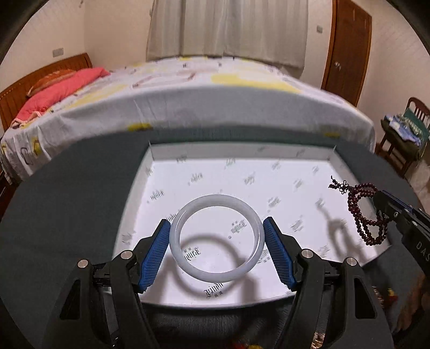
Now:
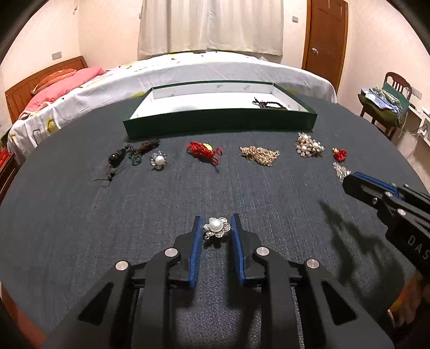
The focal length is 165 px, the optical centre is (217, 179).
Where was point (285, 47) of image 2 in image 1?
[307, 59]
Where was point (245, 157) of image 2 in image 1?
out of view
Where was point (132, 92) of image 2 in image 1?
[126, 121]
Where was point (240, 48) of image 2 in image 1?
[259, 56]
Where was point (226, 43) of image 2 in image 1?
[244, 49]
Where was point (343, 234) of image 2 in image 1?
out of view
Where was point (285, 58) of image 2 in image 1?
[306, 71]
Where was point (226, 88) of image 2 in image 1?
[271, 153]
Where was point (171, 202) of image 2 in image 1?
out of view
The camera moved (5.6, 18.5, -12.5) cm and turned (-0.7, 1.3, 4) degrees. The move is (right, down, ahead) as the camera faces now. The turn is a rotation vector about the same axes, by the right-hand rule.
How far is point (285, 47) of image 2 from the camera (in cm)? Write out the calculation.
Match in image 1: (307, 59)
Lens distortion: too large to triangulate
Depth by eye: about 142.8 cm
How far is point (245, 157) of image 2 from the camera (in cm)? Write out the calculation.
Match in image 1: out of view, so can't triangulate
Depth by eye: about 20.2 cm
